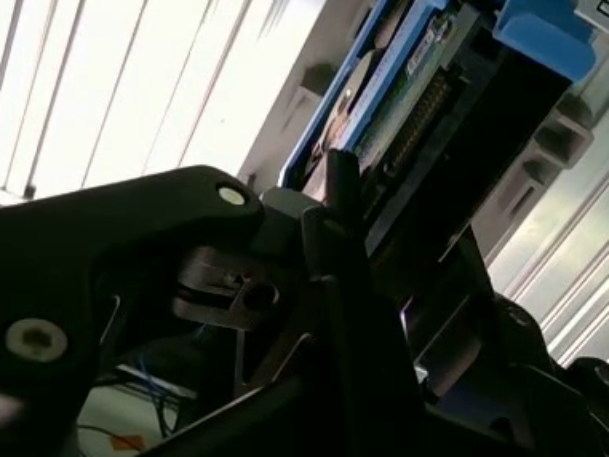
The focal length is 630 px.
Relative to the camera, is the spot at pixel x=226, y=438 nearer than the spot at pixel x=264, y=272?

yes

What's the range from the camera to the spot at pixel x=541, y=27?

around 11.7 cm

Compute the depth of the spot at pixel x=75, y=77 in camera coordinates.

around 47.7 cm

Distance of the spot at pixel x=270, y=19 from the lens?

around 44.6 cm

